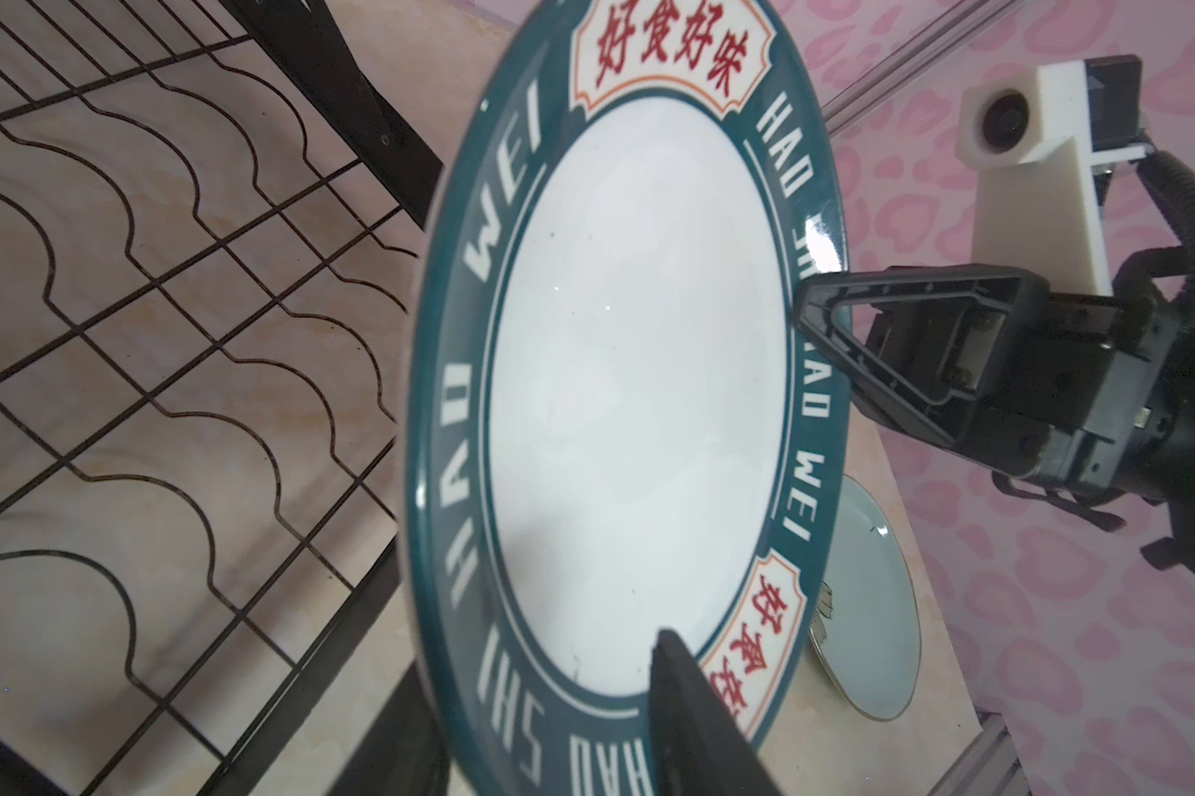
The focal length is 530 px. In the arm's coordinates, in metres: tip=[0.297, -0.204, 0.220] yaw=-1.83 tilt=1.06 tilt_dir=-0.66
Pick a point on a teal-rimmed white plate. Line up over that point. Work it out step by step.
Teal-rimmed white plate: pixel (630, 413)
Spot straight below the gripper: (527, 663)
Gap right in the image ~ 0.031 m
Gap up in the image ~ 0.053 m
Image right, in the arm's axes = (cos(yaw), sin(yaw)) = (cos(-1.83), sin(-1.83)) = (-0.256, -0.967)
Image up, in the arm's axes = (-sin(yaw), cos(yaw)) = (0.967, -0.256)
Move = gap right * image right + gap up * image up = 0.031 * (-0.256, -0.967) + 0.053 * (0.967, -0.256) = (0.043, -0.044) m
New position = tip + move = (0.297, -0.204) + (0.043, -0.044) = (0.340, -0.248) m
Distance to move = sqrt(0.043**2 + (-0.044)**2) = 0.062 m
Lined up before the move (within 0.02 m)? 0.062 >= 0.02, so no
